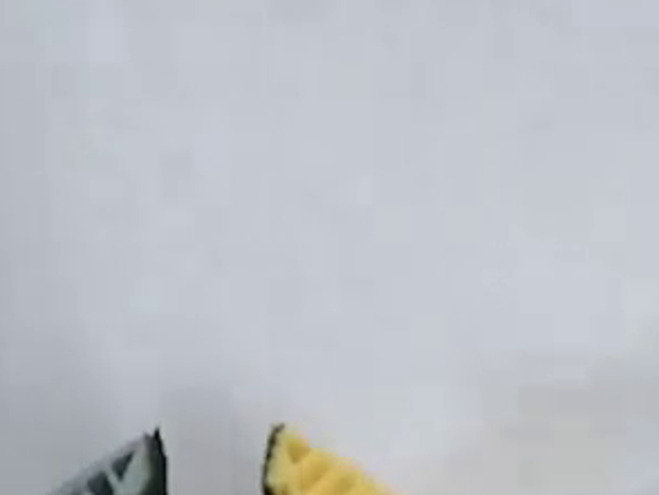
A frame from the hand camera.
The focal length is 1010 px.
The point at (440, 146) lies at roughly 0.18 m from the camera.
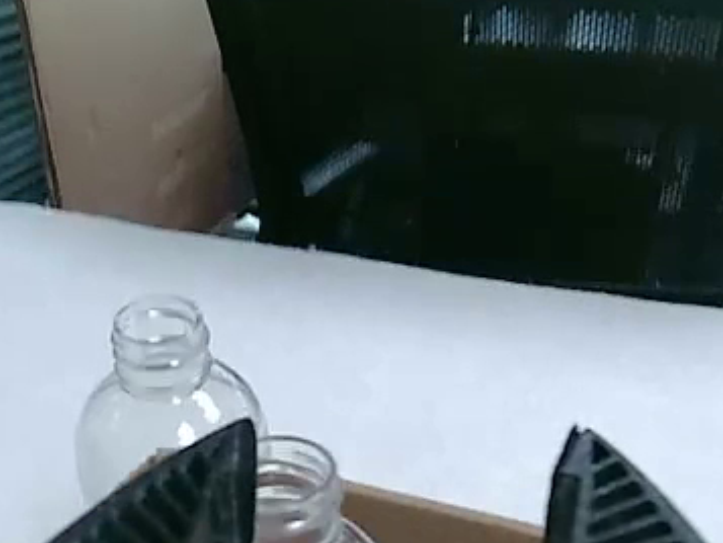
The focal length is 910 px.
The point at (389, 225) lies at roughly 0.75 m from the camera.
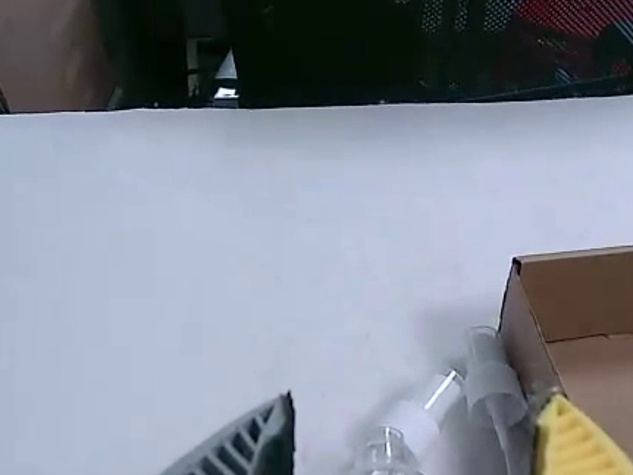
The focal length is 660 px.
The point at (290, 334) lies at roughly 0.34 m from the camera.
